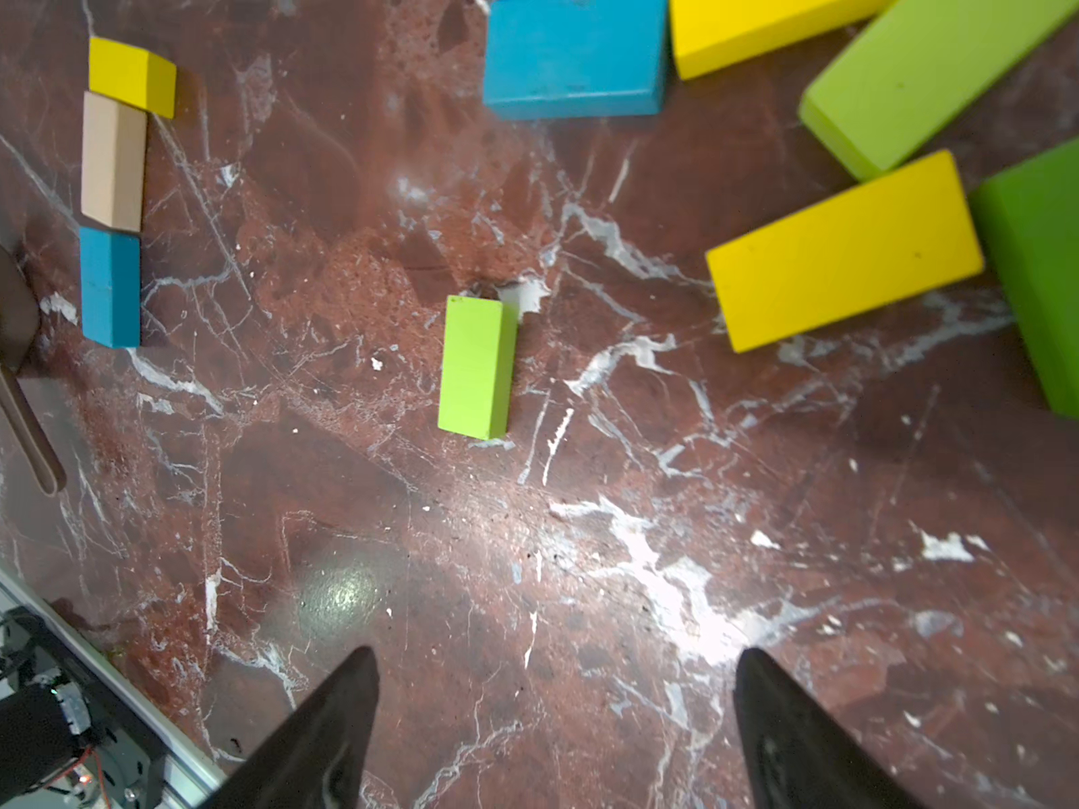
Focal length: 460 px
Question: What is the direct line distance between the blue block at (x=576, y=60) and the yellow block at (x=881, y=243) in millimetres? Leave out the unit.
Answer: 104

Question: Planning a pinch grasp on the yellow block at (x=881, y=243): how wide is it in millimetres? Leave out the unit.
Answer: 30

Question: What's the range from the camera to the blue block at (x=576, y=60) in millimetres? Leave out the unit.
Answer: 144

